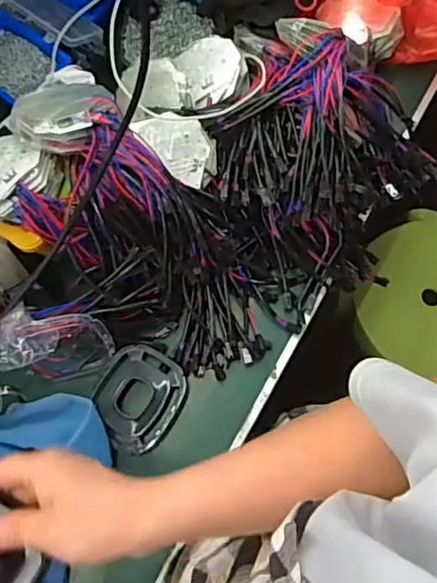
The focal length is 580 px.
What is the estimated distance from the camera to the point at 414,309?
0.995 metres

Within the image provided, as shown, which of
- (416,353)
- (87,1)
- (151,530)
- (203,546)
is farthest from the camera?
(416,353)

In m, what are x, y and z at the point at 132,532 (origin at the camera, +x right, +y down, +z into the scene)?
(-0.054, 0.150, 0.368)

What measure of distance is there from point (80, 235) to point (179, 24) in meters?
0.367

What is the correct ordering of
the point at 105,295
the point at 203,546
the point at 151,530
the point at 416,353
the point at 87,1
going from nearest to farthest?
the point at 151,530
the point at 203,546
the point at 105,295
the point at 87,1
the point at 416,353

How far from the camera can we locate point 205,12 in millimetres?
774

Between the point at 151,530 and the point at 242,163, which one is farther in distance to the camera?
the point at 242,163

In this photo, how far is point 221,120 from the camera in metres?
0.637

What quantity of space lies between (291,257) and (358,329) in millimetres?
380

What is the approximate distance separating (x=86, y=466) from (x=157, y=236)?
11.51 inches

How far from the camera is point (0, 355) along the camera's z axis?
0.615 metres

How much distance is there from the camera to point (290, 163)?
2.065 ft

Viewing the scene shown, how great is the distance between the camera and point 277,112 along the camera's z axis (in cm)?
63.2

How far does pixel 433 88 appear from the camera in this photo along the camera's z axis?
767 mm

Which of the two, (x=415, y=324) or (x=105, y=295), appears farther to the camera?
(x=415, y=324)

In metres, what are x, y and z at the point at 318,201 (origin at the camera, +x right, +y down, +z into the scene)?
(0.111, -0.100, 0.634)

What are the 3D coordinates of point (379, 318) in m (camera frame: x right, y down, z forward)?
(0.275, 0.044, 0.991)

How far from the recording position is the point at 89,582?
622 millimetres

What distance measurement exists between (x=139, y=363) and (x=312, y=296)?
218mm

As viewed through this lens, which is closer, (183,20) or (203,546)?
(203,546)

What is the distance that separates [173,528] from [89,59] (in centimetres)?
60.8

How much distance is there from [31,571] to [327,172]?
1.518ft

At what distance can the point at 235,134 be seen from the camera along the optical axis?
649 millimetres
